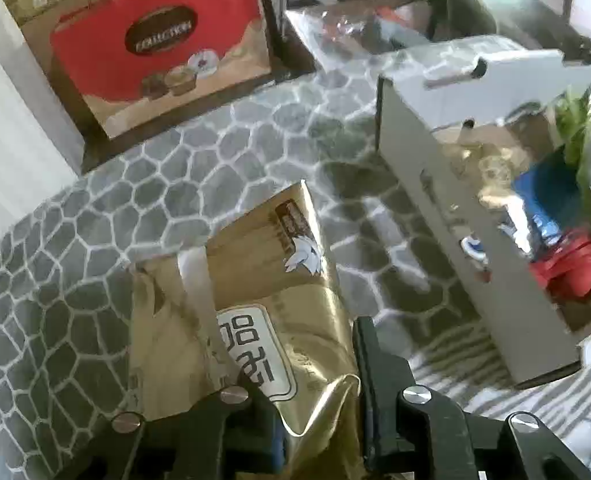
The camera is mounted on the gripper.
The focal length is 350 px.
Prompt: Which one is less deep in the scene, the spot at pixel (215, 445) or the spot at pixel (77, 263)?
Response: The spot at pixel (215, 445).

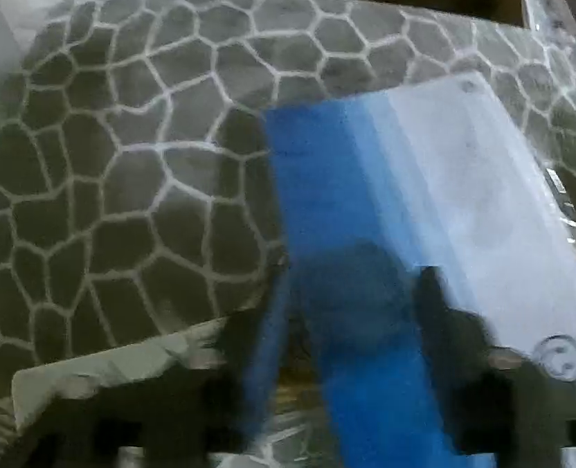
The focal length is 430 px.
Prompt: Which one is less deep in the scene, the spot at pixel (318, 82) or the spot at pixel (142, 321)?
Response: The spot at pixel (142, 321).

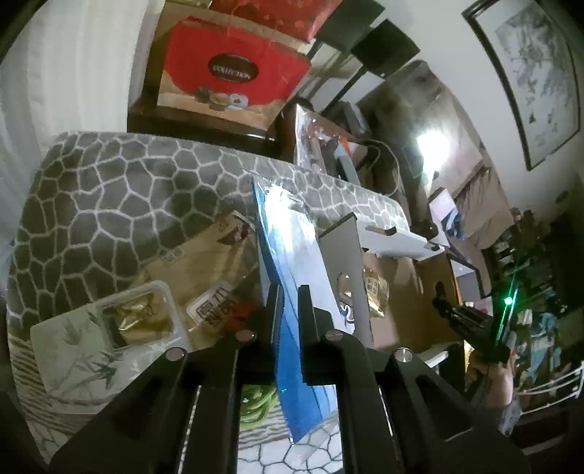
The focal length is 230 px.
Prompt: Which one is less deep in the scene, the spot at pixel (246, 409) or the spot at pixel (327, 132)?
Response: The spot at pixel (246, 409).

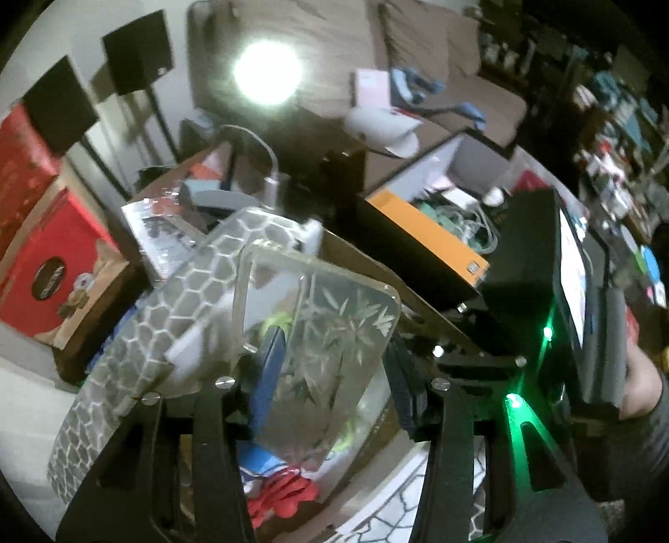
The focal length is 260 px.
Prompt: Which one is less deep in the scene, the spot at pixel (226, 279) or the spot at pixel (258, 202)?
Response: The spot at pixel (226, 279).

